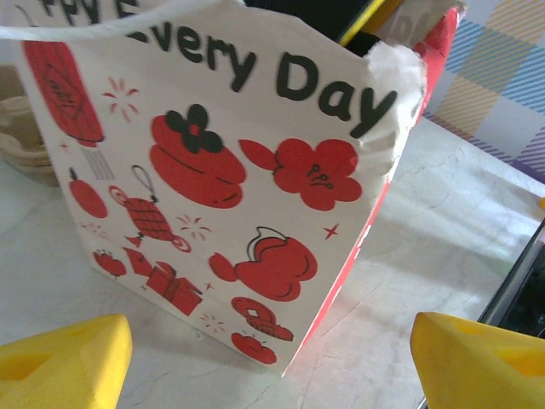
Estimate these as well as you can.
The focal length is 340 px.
How far forward until the jaws are level with the bag near [224, 144], in millimeters? Tell me briefly. Answer: 79mm along the approach axis.
what sideways move puts the gripper in line with the bag near [224, 144], in millimeters? Tell me briefly. Answer: 20mm to the left, roughly.
What's the vertical misalignment between the gripper heading and the bag near [224, 144], seen in the wrist cam, in millimeters? Tell me briefly. Answer: 31mm up relative to the gripper axis.
